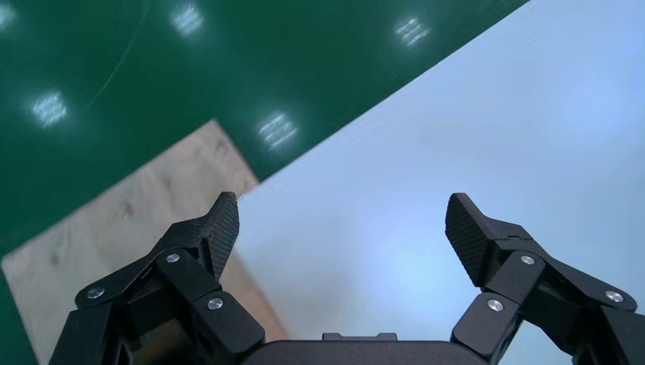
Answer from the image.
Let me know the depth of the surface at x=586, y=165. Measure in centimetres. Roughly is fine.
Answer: approximately 48 cm
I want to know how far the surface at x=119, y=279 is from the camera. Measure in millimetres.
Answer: approximately 99 mm
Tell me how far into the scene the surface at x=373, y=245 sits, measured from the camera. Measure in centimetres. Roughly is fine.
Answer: approximately 47 cm
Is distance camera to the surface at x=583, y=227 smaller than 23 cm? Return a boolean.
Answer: false
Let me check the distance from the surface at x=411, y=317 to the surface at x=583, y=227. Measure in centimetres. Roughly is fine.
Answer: approximately 27 cm
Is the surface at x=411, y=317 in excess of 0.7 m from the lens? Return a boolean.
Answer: false
